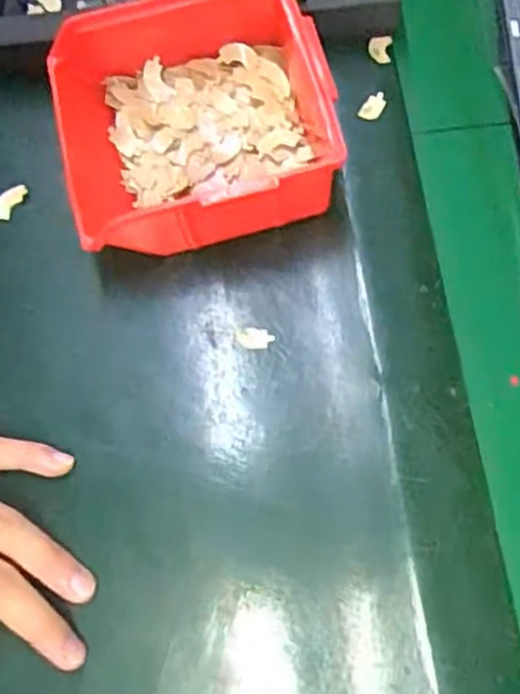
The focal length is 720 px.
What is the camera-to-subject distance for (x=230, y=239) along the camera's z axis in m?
0.387

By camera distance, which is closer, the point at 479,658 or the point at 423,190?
the point at 479,658

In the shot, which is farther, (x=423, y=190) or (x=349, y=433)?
(x=423, y=190)

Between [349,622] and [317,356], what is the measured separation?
0.402 feet

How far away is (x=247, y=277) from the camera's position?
1.250 feet

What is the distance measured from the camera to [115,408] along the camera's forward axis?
0.368 m

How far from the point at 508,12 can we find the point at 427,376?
0.748 feet

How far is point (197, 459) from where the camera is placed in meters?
0.362

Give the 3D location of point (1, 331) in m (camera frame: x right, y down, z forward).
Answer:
(-0.139, -0.009, 0.388)

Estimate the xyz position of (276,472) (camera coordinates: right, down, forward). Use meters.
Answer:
(0.008, 0.060, 0.361)

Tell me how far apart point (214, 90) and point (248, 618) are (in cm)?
27.3

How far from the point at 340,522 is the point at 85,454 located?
0.418 feet

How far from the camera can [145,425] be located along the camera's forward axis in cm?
36.5

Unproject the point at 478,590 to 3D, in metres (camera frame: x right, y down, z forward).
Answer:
(0.098, 0.107, 0.338)

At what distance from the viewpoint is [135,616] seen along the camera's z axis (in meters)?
0.349

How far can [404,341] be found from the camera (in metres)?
0.371

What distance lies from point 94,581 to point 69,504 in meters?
0.037

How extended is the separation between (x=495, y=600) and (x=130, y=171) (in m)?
0.277

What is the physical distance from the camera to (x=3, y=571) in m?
0.333

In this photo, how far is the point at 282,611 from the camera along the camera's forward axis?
347 mm

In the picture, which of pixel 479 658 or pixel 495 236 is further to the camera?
pixel 495 236
